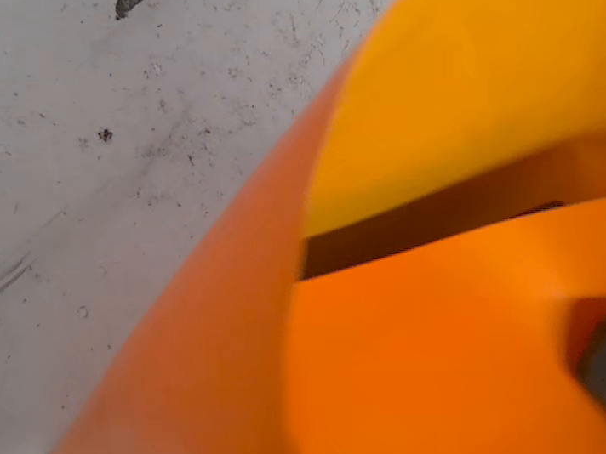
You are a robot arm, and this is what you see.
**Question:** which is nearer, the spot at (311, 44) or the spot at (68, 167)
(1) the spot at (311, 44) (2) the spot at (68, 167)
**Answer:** 2

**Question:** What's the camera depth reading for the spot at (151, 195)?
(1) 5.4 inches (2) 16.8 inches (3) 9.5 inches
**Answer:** 3

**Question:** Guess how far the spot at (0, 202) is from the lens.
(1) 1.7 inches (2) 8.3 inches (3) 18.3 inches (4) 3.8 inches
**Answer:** 2

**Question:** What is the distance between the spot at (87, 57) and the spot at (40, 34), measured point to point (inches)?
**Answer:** 0.9 inches

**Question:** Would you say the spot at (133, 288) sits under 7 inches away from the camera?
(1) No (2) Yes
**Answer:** 1

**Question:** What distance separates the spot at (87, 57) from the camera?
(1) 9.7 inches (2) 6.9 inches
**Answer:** 1

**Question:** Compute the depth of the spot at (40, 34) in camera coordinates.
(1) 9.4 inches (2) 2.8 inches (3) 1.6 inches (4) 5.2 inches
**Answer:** 1

